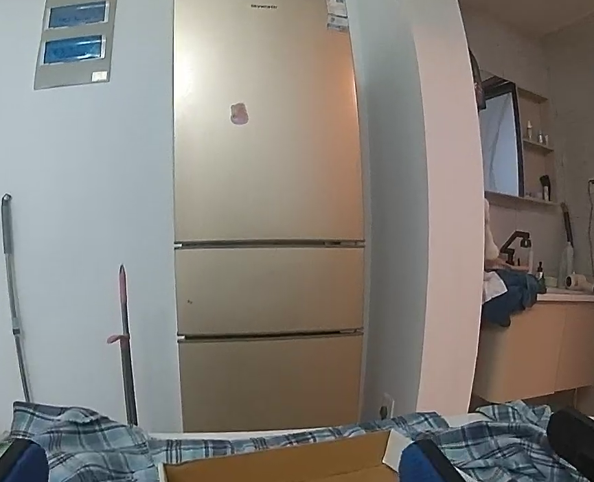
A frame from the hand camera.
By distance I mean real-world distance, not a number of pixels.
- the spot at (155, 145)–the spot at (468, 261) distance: 121 cm
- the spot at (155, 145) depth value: 155 cm
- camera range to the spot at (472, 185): 136 cm
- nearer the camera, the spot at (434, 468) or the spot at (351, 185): the spot at (434, 468)
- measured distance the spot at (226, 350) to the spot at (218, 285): 17 cm
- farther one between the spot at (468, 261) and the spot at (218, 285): the spot at (468, 261)
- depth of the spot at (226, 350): 108 cm
